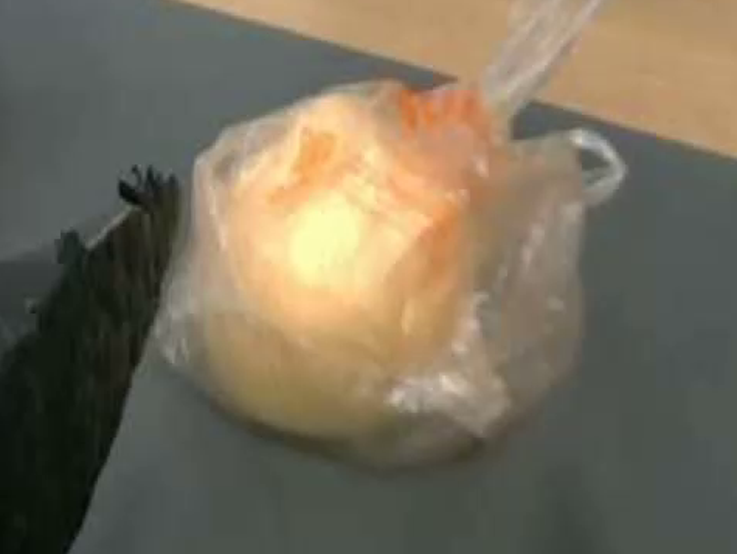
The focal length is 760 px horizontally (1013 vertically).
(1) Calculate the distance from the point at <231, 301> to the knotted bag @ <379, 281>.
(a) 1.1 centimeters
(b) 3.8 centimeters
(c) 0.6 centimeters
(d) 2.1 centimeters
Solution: b
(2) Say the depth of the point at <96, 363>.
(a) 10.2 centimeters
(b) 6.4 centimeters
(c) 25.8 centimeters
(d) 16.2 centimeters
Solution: a
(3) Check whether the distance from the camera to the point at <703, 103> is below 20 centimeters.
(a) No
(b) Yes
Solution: a
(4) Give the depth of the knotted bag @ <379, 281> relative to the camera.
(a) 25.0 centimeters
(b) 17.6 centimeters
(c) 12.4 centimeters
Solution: b
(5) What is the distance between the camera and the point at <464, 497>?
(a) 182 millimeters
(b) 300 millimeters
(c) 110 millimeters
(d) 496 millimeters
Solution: a
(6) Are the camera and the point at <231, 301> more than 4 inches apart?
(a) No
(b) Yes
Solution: b
